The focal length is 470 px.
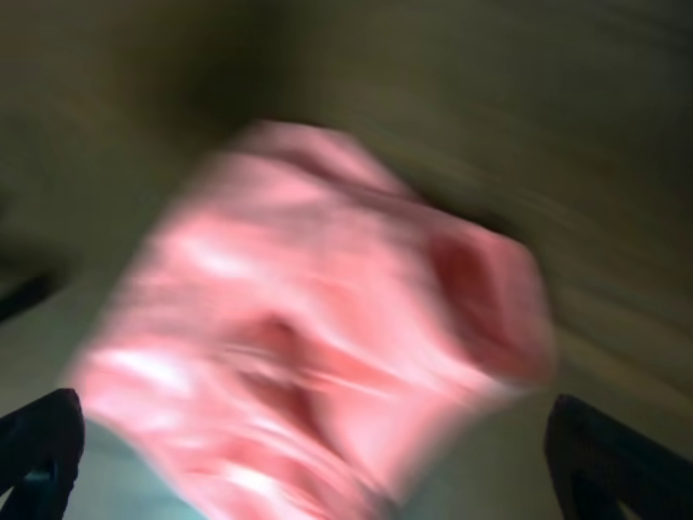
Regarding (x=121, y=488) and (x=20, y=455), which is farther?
(x=121, y=488)

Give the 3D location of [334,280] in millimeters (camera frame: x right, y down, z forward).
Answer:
(-8, 12, 277)

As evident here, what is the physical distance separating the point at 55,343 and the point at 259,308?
167 mm

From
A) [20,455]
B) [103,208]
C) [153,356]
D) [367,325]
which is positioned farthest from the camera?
[103,208]

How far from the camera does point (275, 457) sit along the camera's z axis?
279 mm

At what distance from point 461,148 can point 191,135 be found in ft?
0.593

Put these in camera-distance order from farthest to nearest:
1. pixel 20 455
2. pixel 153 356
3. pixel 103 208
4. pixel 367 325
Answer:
pixel 103 208 > pixel 153 356 > pixel 367 325 > pixel 20 455

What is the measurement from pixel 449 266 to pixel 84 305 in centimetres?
25.4

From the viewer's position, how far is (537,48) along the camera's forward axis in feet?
0.960

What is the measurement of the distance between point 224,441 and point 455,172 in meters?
0.221

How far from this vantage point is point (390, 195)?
0.296 m

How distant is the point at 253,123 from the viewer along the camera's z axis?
0.313 metres

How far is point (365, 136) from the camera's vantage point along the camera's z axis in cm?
30.3

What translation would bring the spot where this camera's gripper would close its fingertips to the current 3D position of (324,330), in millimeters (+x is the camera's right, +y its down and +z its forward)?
(-7, 7, 180)

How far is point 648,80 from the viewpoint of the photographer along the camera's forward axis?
11.20 inches

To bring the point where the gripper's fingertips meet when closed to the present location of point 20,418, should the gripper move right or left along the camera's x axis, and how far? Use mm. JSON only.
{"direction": "left", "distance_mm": 47}

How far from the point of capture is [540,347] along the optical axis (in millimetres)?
286

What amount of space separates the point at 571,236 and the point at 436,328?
0.326 feet

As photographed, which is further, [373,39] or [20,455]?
[373,39]

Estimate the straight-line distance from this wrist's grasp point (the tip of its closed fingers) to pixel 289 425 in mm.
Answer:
195

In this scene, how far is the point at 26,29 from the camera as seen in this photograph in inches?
13.23

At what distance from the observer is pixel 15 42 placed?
1.106ft

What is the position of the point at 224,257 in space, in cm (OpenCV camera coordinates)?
(-7.6, -0.1, 28.8)

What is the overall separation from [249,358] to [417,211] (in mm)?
138

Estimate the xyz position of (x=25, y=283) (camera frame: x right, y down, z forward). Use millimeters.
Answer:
(-236, 18, 327)

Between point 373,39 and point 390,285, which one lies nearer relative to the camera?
point 390,285

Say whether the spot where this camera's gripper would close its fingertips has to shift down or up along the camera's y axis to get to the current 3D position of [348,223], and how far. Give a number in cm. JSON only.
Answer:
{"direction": "up", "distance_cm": 5.6}
